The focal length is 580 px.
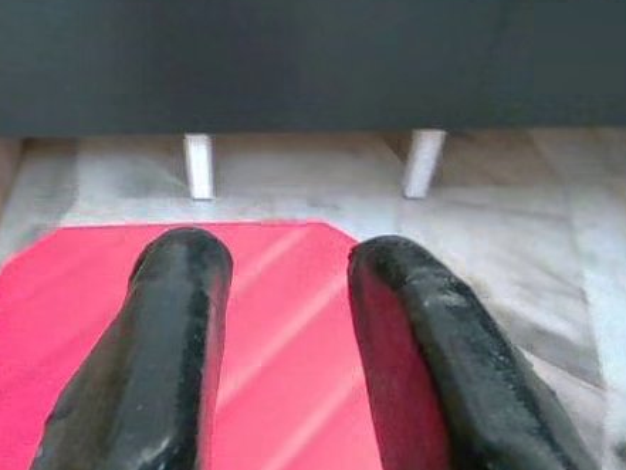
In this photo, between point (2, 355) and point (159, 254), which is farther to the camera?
point (2, 355)

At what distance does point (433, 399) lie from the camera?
62 mm

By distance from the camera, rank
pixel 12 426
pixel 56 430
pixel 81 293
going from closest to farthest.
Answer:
pixel 56 430
pixel 12 426
pixel 81 293

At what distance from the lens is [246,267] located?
0.380 meters

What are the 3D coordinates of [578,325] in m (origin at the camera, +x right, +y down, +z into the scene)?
(0.409, 0.141, 0.922)

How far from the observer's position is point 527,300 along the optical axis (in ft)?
3.109

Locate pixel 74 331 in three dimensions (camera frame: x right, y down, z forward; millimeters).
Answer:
(-148, 59, 338)

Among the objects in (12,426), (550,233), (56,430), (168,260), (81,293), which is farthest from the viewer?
(550,233)

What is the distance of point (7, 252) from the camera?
3.048ft

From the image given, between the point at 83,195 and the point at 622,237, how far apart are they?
981mm

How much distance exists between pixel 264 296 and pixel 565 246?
2.663 ft

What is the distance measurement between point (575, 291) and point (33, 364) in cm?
87.4

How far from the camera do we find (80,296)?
0.353 meters

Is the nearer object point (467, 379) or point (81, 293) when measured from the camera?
point (467, 379)

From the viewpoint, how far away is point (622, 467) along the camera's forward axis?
2.555 feet

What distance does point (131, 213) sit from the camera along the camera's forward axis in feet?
3.346

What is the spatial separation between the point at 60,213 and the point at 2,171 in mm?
123

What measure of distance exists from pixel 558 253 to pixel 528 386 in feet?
3.401

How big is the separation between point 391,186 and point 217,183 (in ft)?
1.088

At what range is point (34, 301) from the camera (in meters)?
0.350

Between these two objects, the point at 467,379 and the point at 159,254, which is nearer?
the point at 467,379

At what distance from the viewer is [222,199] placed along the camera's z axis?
105.7 cm

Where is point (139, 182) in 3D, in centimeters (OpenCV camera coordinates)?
(-33.6, -10.3, 107.4)
